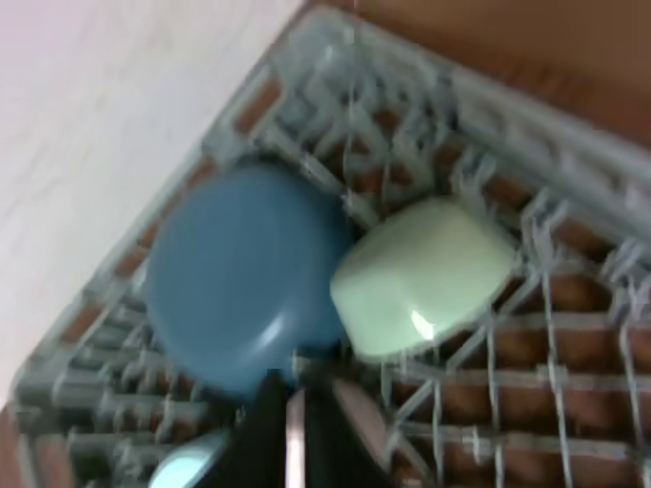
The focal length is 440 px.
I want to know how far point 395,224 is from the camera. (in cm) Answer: 28.9 centimeters
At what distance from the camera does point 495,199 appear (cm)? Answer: 35.1 centimeters
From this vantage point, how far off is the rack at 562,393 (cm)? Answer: 29.8 centimeters
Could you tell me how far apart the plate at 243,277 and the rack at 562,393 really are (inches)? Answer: 8.9 inches
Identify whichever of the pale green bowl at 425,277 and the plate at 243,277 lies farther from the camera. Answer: the plate
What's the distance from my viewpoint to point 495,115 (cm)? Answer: 30.8 centimeters
